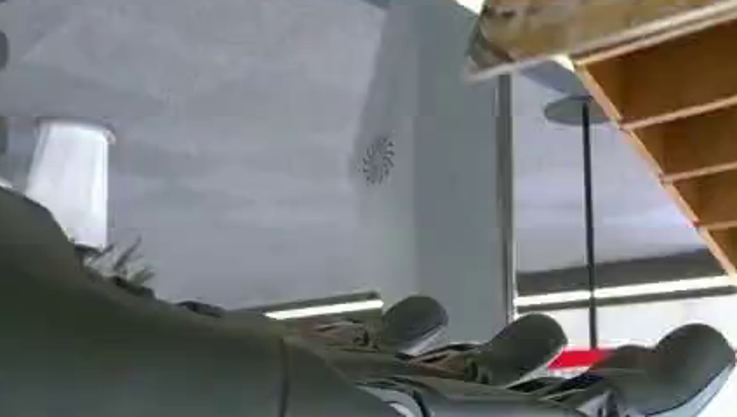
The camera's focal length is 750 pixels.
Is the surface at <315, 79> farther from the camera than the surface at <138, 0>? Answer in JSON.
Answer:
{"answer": true}
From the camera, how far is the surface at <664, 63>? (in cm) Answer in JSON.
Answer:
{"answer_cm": 18}
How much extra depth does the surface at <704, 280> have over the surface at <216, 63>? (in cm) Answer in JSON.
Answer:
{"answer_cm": 250}
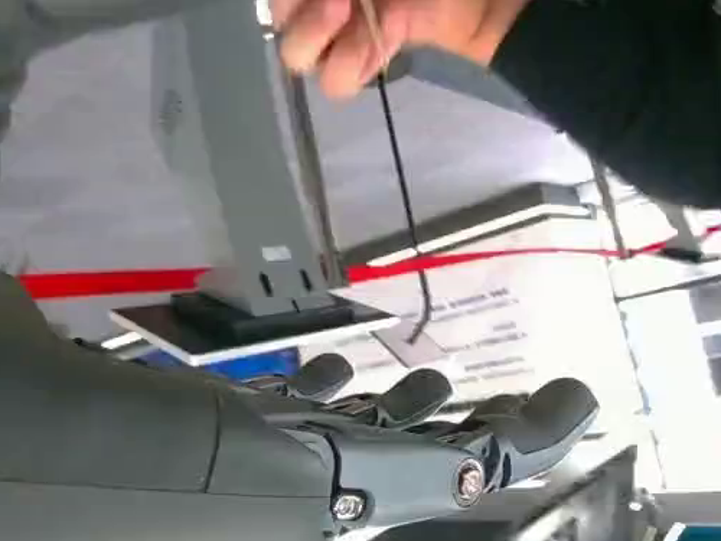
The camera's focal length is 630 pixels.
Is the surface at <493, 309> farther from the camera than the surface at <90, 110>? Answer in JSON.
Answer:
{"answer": true}
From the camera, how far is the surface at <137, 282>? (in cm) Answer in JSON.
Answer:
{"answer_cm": 129}
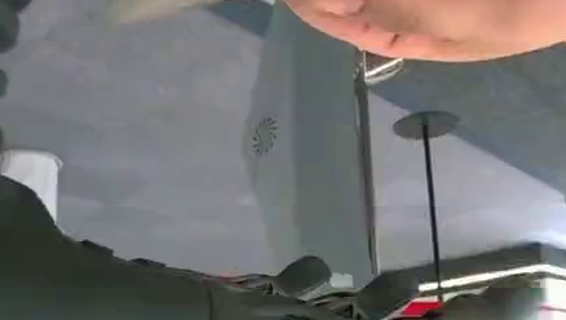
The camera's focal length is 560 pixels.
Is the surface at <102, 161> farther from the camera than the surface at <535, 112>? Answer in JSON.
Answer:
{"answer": true}
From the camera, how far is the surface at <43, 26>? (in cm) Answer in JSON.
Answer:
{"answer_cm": 181}
